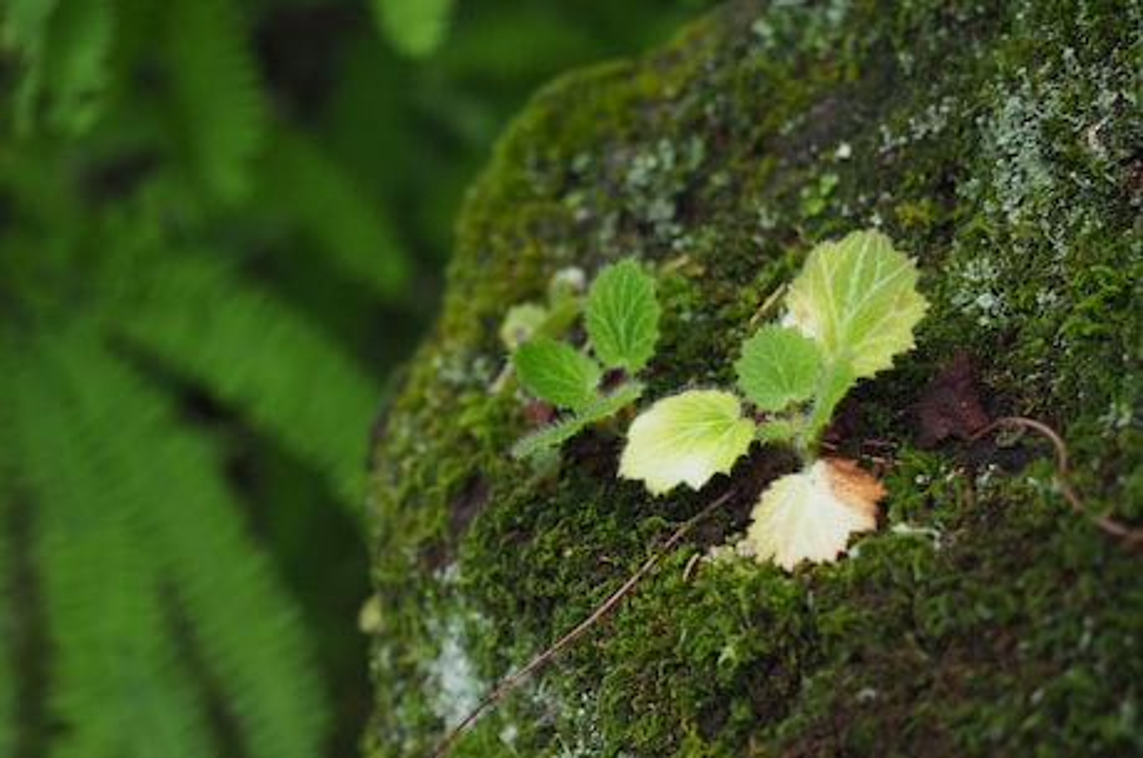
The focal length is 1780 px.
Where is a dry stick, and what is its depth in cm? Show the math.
Pixel: (580, 627)
Opposite edges: (433, 754), (731, 490)
Apparent size = sqrt((731 - 433)^2 + (754 - 490)^2) = 398 px
Physical size ≈ 8.2 cm
Depth = focal length * physical size / apparent size = 1780 * 8.2 / 398 = 36.7 cm
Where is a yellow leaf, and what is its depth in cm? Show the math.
Pixel: (813, 513)
Opposite edges: (754, 545), (875, 480)
Apparent size = sqrt((875 - 754)^2 + (545 - 480)^2) = 137 px
Physical size ≈ 2.6 cm
Depth = focal length * physical size / apparent size = 1780 * 2.6 / 137 = 33.8 cm
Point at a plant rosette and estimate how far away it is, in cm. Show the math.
Pixel: (793, 401)
Opposite edges: (749, 540), (890, 244)
Apparent size = sqrt((890 - 749)^2 + (540 - 244)^2) = 328 px
Physical size ≈ 6.3 cm
Depth = focal length * physical size / apparent size = 1780 * 6.3 / 328 = 34.2 cm
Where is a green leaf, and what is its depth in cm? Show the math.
Pixel: (858, 301)
Opposite edges: (831, 242), (885, 366)
Apparent size = sqrt((885 - 831)^2 + (366 - 242)^2) = 135 px
Physical size ≈ 2.6 cm
Depth = focal length * physical size / apparent size = 1780 * 2.6 / 135 = 34.3 cm
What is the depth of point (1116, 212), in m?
0.342
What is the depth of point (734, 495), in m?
0.354
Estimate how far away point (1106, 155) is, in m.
0.348
